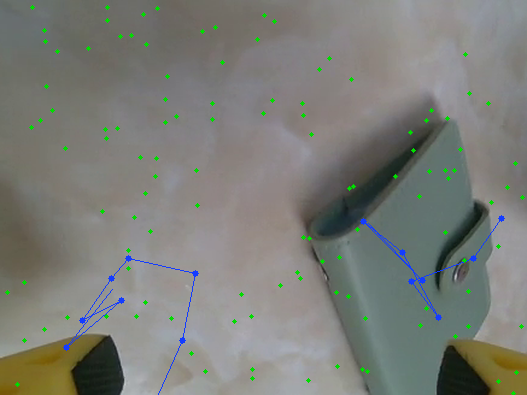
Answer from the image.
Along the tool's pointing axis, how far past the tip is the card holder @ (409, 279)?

2.7 inches.

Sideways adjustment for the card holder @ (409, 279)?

1.8 inches to the right.

